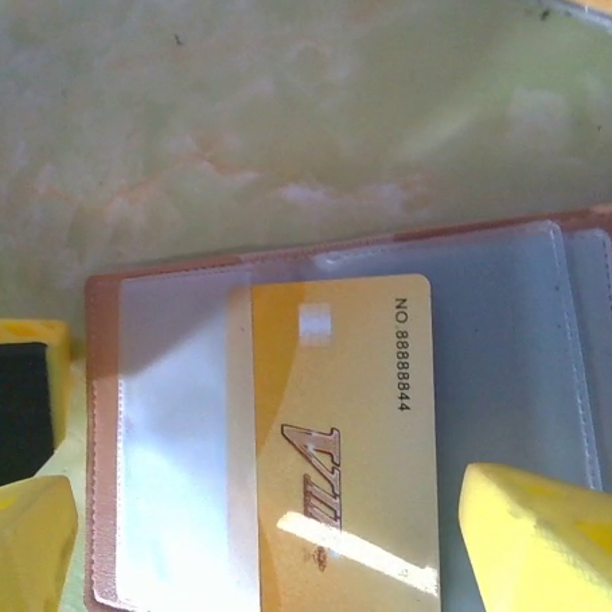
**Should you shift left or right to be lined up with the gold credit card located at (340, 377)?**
right

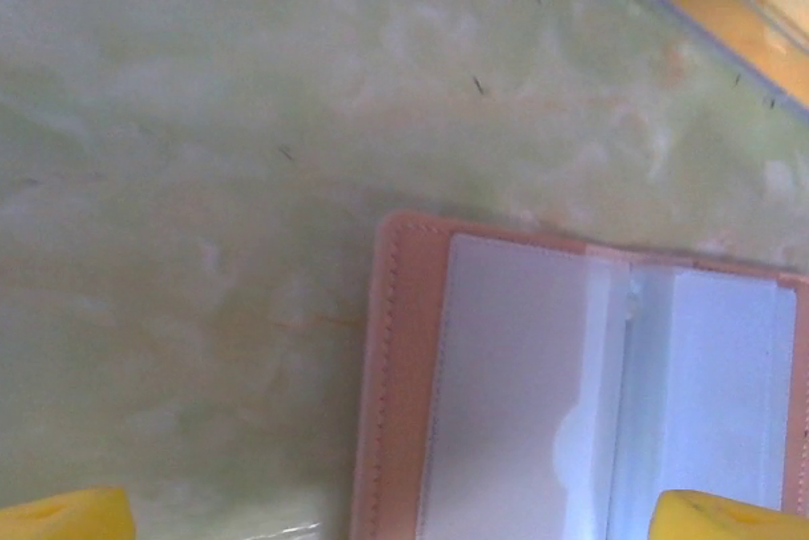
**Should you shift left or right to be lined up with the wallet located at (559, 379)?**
right

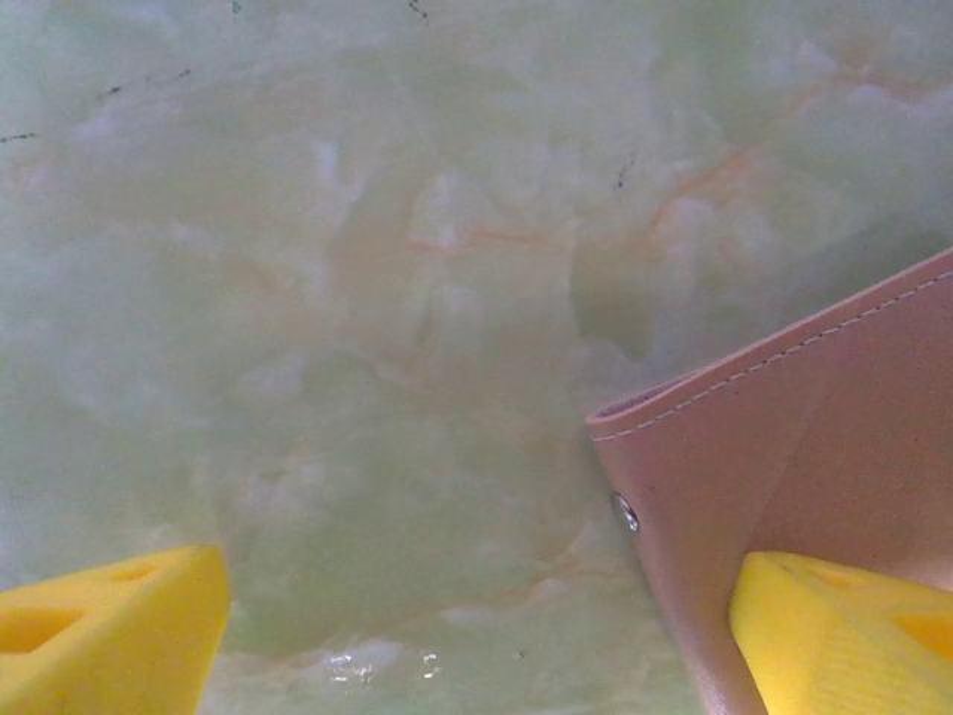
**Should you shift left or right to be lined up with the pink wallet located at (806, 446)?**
right

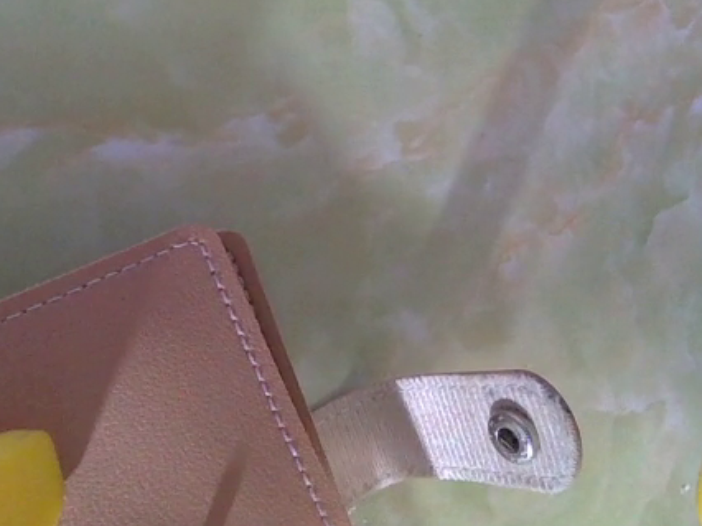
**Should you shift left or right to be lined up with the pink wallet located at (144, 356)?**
left

